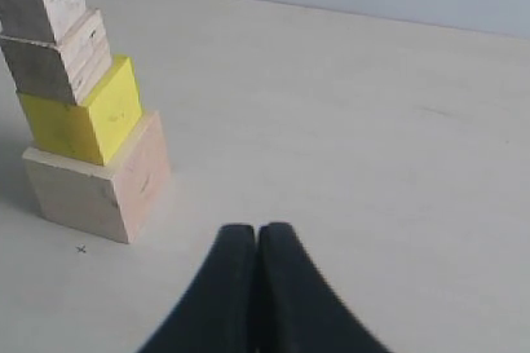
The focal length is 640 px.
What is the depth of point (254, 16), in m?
0.746
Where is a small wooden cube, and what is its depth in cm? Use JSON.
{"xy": [62, 73], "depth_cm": 42.1}
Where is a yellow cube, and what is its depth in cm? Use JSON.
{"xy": [88, 131], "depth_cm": 45.6}
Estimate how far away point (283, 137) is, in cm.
59.7
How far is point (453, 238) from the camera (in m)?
0.505
